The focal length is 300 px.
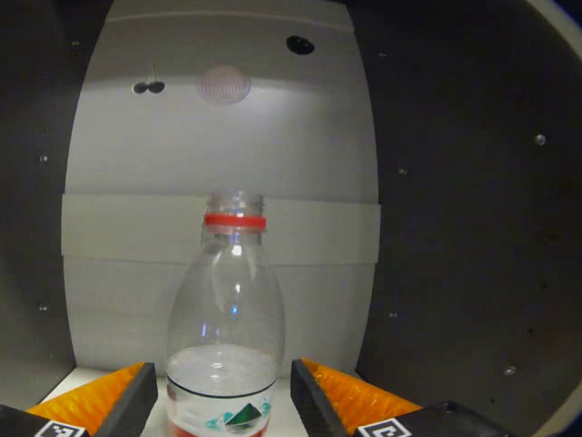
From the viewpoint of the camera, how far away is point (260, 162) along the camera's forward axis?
299 millimetres

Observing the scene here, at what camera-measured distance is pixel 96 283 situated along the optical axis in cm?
24.4

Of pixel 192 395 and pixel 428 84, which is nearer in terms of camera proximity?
pixel 192 395

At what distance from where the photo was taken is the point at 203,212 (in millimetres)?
273

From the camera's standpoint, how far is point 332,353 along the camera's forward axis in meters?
0.315

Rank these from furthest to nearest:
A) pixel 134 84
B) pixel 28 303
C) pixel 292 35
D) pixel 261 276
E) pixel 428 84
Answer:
pixel 292 35, pixel 134 84, pixel 428 84, pixel 28 303, pixel 261 276

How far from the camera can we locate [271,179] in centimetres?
30.1

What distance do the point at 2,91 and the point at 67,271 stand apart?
0.220 metres

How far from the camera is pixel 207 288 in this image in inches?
4.83

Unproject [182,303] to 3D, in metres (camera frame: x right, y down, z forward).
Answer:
(-0.050, 0.046, 0.125)

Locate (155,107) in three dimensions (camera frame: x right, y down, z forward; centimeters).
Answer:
(-14.1, -14.1, 27.1)

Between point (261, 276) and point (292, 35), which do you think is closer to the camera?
point (261, 276)

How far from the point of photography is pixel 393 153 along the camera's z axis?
0.980 feet

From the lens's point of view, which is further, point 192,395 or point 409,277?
point 409,277

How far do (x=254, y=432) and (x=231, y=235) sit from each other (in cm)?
12.6

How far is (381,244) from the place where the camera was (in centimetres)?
31.8

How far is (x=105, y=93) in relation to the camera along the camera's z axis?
25.6 cm

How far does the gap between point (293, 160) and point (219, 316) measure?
0.748ft

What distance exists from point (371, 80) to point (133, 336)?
0.450 m

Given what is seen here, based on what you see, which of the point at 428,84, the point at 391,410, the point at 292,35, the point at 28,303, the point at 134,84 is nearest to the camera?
the point at 391,410

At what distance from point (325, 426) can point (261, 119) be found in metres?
0.308

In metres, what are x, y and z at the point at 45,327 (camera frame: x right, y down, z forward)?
(-0.234, 0.125, 0.191)
